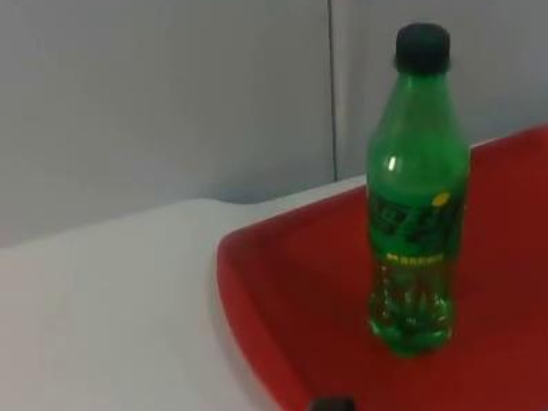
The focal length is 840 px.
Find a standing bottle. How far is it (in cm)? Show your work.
Pixel: (417, 218)
Edges: (367, 186), (465, 192)
Size in the image = sqrt((465 - 367)^2 + (192 - 186)^2) = 98 px
Physical size: about 5.8 cm
Distance from the camera = focal length * physical size / size in the image = 840 * 5.8 / 98 = 49.7 cm
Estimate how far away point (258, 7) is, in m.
0.637
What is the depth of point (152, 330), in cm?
61.3
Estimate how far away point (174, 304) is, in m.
0.632
